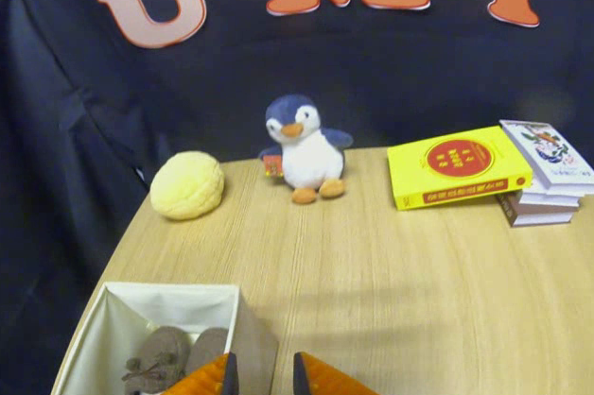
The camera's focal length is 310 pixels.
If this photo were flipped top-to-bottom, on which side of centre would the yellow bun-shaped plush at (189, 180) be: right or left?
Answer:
left
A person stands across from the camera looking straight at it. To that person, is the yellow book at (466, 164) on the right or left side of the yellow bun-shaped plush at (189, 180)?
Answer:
left
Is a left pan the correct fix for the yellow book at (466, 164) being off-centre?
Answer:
no
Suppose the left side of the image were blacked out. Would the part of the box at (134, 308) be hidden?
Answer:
yes
